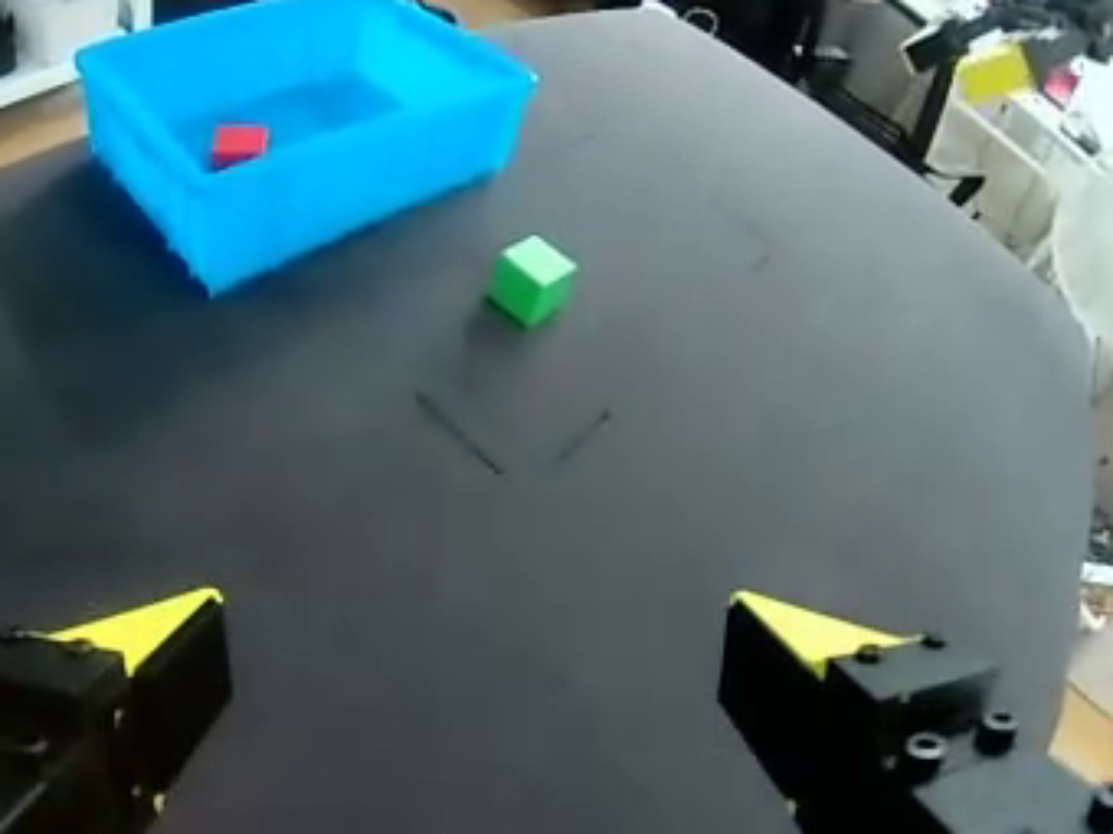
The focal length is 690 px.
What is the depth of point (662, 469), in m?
0.308
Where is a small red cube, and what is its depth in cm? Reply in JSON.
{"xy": [234, 142], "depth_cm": 34.5}
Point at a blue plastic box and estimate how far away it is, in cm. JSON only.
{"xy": [234, 67], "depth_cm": 40.5}
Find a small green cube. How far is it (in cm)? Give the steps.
Location: (531, 279)
Endpoints: (509, 311), (556, 249)
Span in the image = √((556 − 509)² + (311 − 249)²) = 78 px
Actual span ≈ 4.0 cm
Depth = focal length × actual span ÷ span in the image = 690 × 4.0 ÷ 78 = 35.4 cm
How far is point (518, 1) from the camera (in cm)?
266.2
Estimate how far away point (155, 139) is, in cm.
27.6
